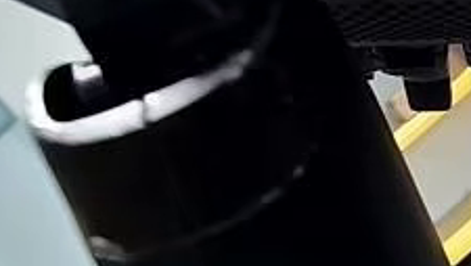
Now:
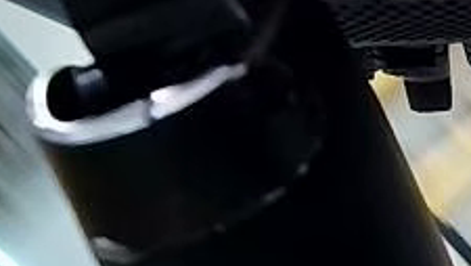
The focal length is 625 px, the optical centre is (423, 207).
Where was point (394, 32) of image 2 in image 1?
on the gripper
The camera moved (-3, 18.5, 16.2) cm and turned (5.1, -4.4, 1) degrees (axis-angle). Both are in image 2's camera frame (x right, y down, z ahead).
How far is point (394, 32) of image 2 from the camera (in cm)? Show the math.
Match in image 1: it moves with the camera, so can't triangulate
Estimated depth ≈ 7.4 cm
